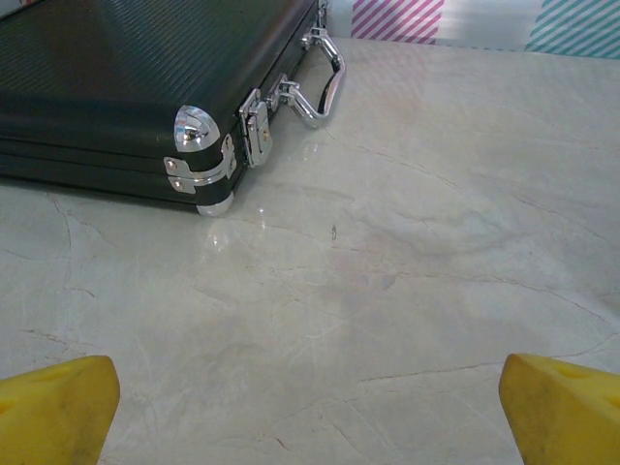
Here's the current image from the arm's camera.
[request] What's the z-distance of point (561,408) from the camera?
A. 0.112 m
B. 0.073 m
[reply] B
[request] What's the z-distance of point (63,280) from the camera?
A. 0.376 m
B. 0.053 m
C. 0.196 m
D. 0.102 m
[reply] C
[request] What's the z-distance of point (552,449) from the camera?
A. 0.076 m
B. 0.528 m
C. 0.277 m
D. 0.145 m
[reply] A
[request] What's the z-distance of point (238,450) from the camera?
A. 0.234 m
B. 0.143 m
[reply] B
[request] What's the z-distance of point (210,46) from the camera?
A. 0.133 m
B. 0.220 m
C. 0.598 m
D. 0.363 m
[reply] B
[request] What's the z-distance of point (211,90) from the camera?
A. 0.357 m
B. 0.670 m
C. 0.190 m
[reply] C
